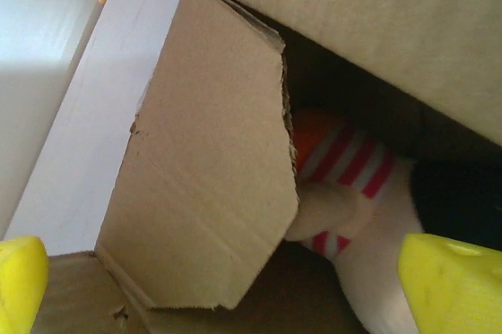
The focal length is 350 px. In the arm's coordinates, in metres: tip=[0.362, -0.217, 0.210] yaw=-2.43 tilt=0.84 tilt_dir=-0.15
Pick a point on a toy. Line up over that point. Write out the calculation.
Toy: at (365, 196)
Where the gripper would land: (261, 240)
Gap right in the image ≈ 0.013 m
Gap up in the image ≈ 0.010 m
Image right, in the arm's axes = (cos(yaw), sin(yaw)) = (cos(-2.43), sin(-2.43)) = (-0.757, -0.653)
Image up, in the arm's axes = (-sin(yaw), cos(yaw)) = (0.653, -0.757)
Move = gap right × image right + gap up × image up = 0.013 × (-0.757, -0.653) + 0.010 × (0.653, -0.757) = (-0.003, -0.016) m
Target = tip + move = (0.362, -0.217) + (-0.003, -0.016) = (0.359, -0.233) m
Distance to move = √((-0.003)² + (-0.016)²) = 0.016 m
Lined up already (within 0.02 m)? 0.016 < 0.02, so yes
